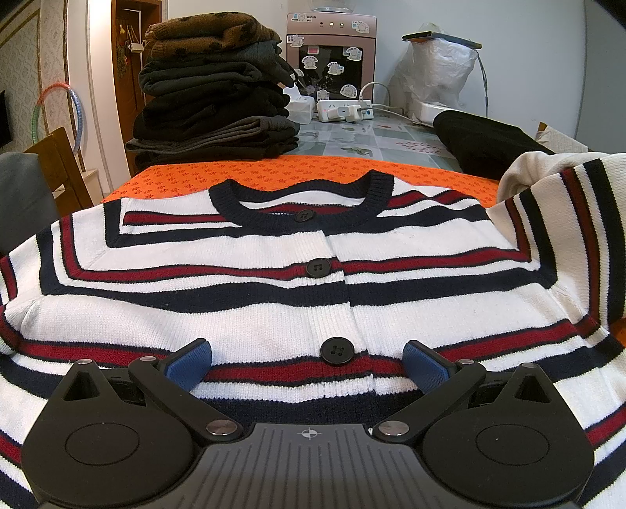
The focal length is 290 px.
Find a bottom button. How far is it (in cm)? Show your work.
Position in the image: (337, 351)
Opposite edges: (320, 351), (354, 351)
Size in pixels = 354 − 320 = 34 px
Real size ≈ 1.8 cm
Distance = focal length × real size / size in pixels = 290 × 1.8 / 34 = 15.4 cm
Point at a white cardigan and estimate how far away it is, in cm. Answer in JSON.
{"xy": [274, 313], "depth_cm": 16.9}
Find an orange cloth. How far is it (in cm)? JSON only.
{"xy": [274, 176], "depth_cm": 36.6}
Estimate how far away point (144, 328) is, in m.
0.150
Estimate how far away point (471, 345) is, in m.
0.153
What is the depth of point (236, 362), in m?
0.144
